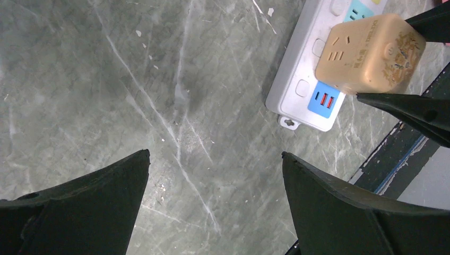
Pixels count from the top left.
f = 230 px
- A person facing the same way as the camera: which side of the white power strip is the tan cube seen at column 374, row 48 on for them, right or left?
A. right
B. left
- A. right
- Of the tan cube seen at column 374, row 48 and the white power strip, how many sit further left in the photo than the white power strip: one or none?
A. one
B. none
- B. none
